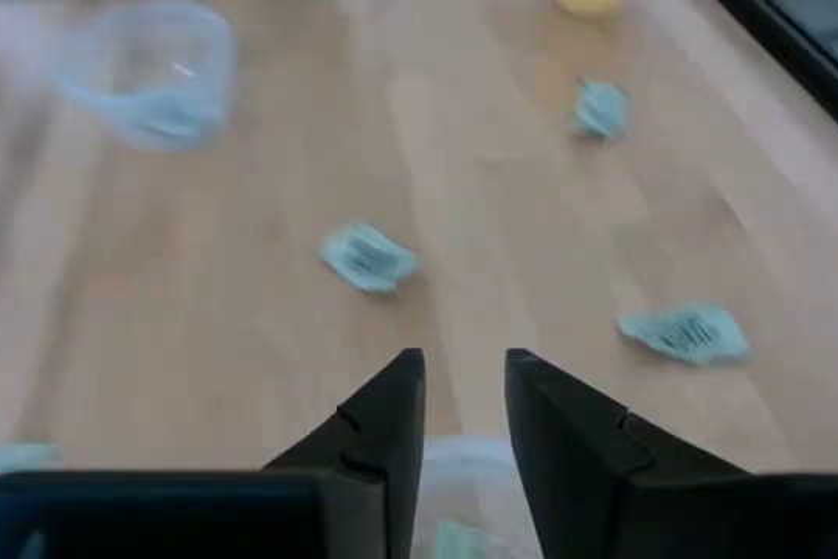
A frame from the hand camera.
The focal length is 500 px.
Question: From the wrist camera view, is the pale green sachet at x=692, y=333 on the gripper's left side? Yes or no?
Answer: No

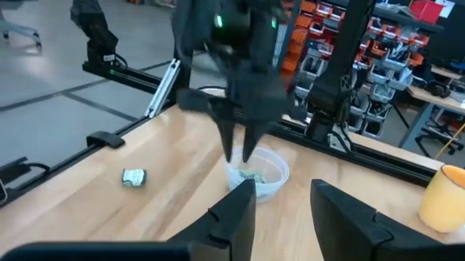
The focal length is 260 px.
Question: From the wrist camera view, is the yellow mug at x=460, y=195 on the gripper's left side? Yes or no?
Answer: No

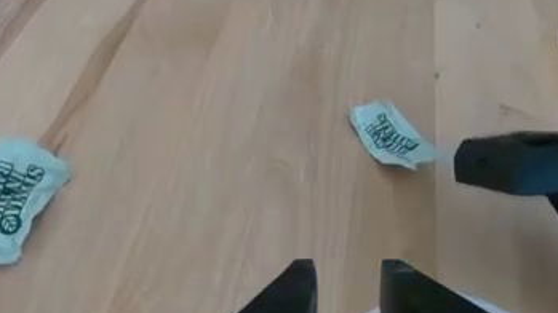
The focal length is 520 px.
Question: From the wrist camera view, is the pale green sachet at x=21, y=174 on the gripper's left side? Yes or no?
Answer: Yes

